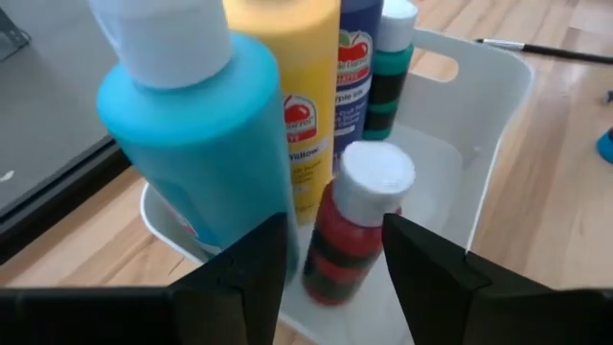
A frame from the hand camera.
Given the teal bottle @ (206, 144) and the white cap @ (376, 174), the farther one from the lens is the white cap.
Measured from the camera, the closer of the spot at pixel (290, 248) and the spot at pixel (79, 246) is the spot at pixel (290, 248).
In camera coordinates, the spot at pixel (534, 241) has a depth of 20.1 centimeters.
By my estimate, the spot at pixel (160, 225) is 12.4 centimeters from the camera.
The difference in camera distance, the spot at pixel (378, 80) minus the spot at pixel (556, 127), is -6.3 centimeters.
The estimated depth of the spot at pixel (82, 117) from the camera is 150.9 centimeters.
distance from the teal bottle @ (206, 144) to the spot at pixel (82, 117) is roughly 182.5 centimeters
